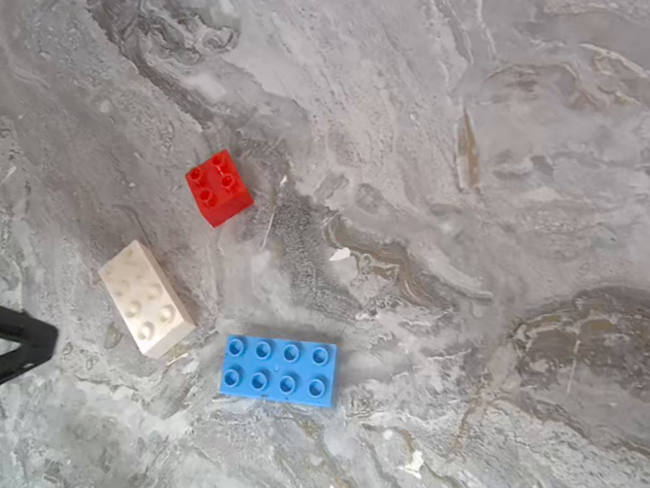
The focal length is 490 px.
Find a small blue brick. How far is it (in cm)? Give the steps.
Location: (273, 369)
Edges: (223, 363), (334, 376)
Apparent span = √((334 - 223)² + (376 - 363)²) = 112 px
True span ≈ 6.5 cm
Distance = focal length · true span / apparent span = 490 · 6.5 / 112 = 28.4 cm
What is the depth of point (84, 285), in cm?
34.4
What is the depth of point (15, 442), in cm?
32.6
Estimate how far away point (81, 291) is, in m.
0.344
